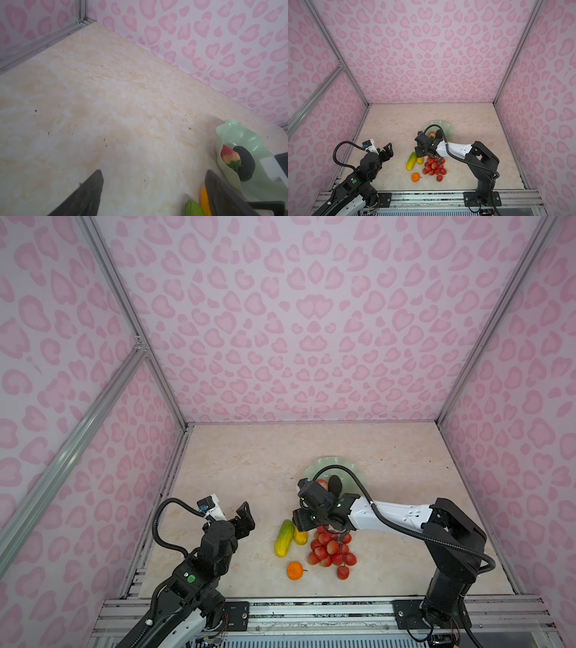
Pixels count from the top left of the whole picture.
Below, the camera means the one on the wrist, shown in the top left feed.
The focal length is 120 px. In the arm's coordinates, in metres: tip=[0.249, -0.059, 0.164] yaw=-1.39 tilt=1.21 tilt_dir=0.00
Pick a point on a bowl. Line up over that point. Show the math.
Bowl: pixel (246, 135)
Where the gripper would land: (112, 199)
Offset right in the picture ~ 0.392 m
Offset up in the picture ~ 0.167 m
Picture right, in the arm's axes = (cos(yaw), sin(yaw)) = (cos(-1.39), sin(-1.39)) = (0.180, -0.984)
Picture up, in the arm's axes = (-sin(yaw), cos(yaw)) = (0.984, 0.180)
Move = offset right * picture right + offset up * picture up = 0.392 * (0.180, -0.984) + 0.167 * (0.984, 0.180) = (0.235, -0.356) m
New position = tip + move = (0.249, -0.059) + (0.235, -0.356) = (0.484, -0.415) m
Length of the move = sqrt(0.235**2 + (-0.356)**2) = 0.427 m
Lined up already (within 0.02 m)? 0.427 >= 0.02, so no
